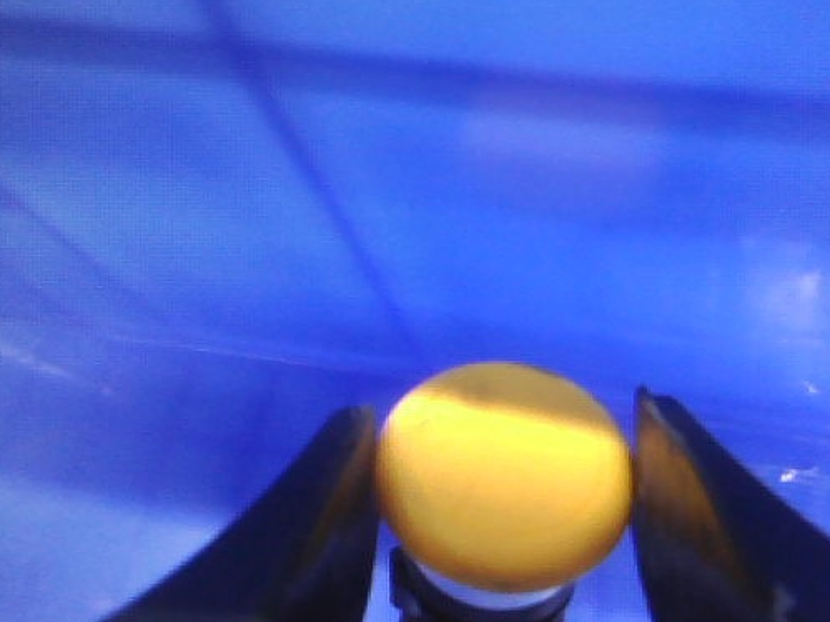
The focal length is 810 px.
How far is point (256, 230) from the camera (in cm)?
13.9
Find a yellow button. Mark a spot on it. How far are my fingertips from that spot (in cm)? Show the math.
Where the fingertips would meet: at (505, 463), depth ≈ 11.7 cm
Yellow button: at (503, 466), depth ≈ 10.9 cm
Forward = object depth - fingertip depth = 10.9 - 11.7 = -0.8 cm
Right of the fingertips ≈ 0.0 cm
Down from the fingertips ≈ -0.2 cm
Straight-line distance = √(forward² + right² + down²) = √((-0.8)² + 0.0² + (-0.2)²) = 0.8 cm
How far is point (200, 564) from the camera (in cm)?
7.7
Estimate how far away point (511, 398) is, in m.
0.12
